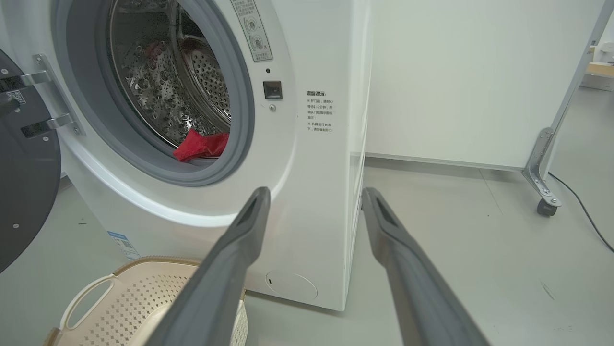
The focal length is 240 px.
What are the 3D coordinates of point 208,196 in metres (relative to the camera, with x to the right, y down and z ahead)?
(-0.163, 0.009, 0.390)

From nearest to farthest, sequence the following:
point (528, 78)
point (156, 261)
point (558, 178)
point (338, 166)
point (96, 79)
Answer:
point (338, 166) < point (96, 79) < point (156, 261) < point (528, 78) < point (558, 178)

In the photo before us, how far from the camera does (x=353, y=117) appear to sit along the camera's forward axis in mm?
259

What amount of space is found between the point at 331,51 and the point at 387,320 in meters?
0.475

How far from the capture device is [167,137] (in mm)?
465

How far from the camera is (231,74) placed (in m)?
0.261

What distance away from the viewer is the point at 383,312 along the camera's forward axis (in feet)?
1.541

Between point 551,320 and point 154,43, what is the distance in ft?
3.392

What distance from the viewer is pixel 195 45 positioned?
60.2cm

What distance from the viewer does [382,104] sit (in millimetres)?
763

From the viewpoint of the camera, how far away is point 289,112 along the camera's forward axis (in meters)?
0.270

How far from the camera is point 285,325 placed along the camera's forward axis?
461 millimetres

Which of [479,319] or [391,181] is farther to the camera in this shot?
[391,181]

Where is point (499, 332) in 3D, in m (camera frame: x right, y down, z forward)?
(0.366, 0.269, 0.419)

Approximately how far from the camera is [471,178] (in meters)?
0.840

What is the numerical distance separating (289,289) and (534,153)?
864mm

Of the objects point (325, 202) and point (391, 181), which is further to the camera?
point (391, 181)

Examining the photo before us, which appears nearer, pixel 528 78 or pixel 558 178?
pixel 528 78

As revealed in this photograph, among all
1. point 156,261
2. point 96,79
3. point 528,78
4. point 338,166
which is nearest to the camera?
point 338,166

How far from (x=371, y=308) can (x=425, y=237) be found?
26.8 cm

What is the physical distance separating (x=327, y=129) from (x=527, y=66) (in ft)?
2.404

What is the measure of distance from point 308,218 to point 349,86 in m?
0.185

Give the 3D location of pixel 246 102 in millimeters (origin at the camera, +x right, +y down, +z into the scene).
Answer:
(-70, -104, 274)
